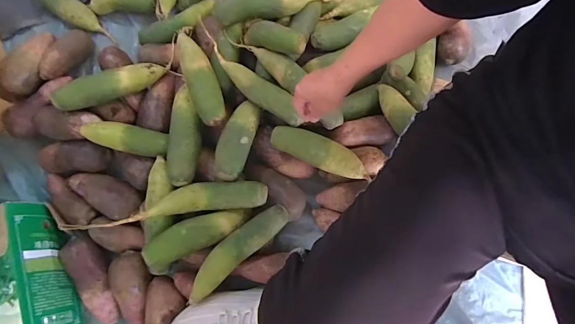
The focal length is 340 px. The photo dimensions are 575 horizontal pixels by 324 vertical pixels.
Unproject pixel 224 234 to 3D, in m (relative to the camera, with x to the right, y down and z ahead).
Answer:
(-0.114, 0.132, 0.623)

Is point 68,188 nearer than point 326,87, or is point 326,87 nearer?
point 326,87

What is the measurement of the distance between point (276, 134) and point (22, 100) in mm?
598

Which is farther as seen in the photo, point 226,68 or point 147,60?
point 147,60

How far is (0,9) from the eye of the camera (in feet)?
2.953

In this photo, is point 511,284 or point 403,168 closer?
point 403,168

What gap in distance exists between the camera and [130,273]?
65.1 cm

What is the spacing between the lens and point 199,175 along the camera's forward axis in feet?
2.175

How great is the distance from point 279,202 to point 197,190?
0.518 feet

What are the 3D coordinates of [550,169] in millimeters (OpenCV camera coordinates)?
(226, 6, 282)

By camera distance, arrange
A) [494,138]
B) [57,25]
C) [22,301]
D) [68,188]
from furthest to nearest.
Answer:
[57,25], [68,188], [22,301], [494,138]

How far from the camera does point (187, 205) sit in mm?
611

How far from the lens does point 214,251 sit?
1.995ft

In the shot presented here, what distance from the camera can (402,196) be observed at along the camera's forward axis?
341mm

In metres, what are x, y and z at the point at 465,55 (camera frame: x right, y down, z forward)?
(0.390, -0.233, 0.721)

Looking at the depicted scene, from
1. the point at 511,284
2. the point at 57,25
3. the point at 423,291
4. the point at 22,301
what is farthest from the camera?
the point at 57,25

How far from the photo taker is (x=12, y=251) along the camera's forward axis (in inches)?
23.88

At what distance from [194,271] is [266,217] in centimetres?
17.8

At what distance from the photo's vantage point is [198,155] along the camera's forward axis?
2.179ft

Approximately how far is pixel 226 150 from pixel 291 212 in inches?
6.82

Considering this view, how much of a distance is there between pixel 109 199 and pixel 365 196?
0.544m

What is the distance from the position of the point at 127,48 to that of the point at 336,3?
1.690ft

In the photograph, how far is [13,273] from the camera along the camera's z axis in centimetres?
59.4
